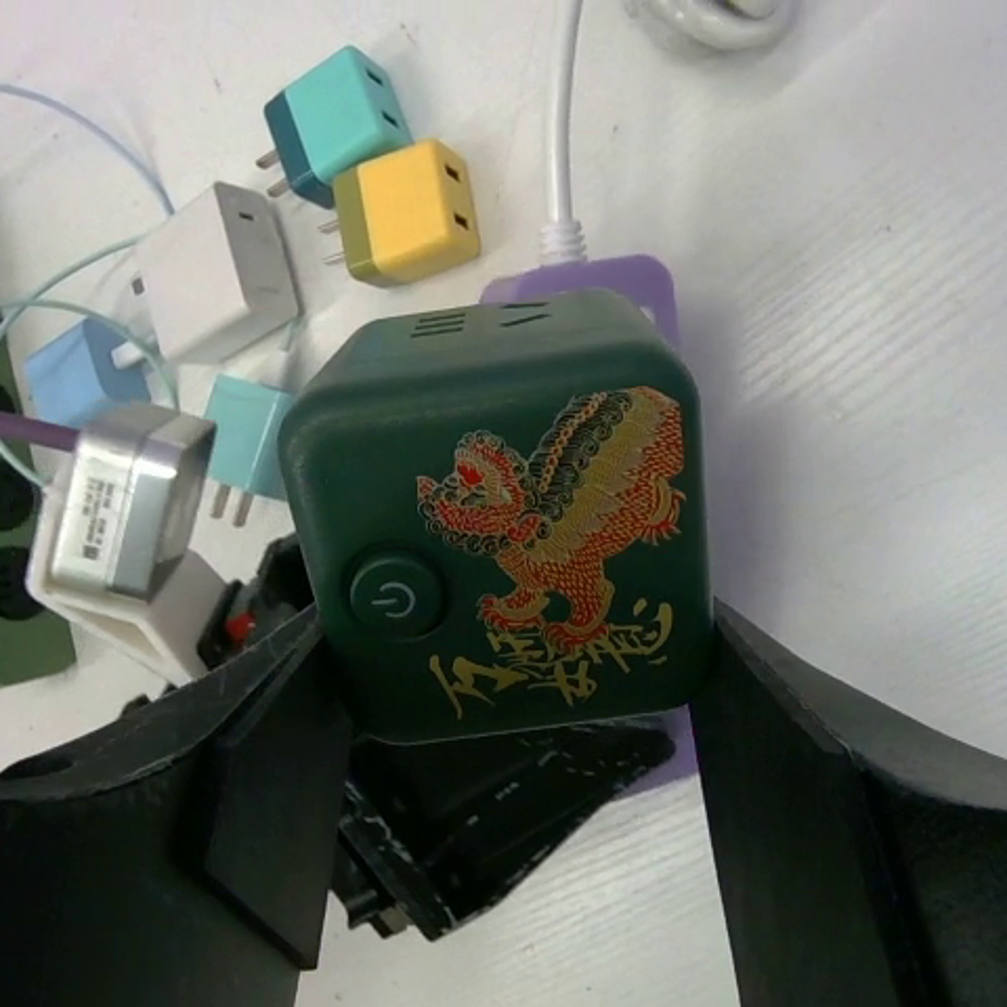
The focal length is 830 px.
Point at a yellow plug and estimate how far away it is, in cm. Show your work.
Location: (405, 200)
Edge pixels: (341, 226), (473, 201)
Apparent size = √((473 - 341)² + (226 - 201)²) = 134 px
True size ≈ 4.9 cm
Depth = focal length × true size / apparent size = 830 × 4.9 / 134 = 30.4 cm
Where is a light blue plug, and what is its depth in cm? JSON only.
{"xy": [76, 378], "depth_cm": 36.5}
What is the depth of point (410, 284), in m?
0.322
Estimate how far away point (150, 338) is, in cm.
37.3
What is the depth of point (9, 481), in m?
0.407
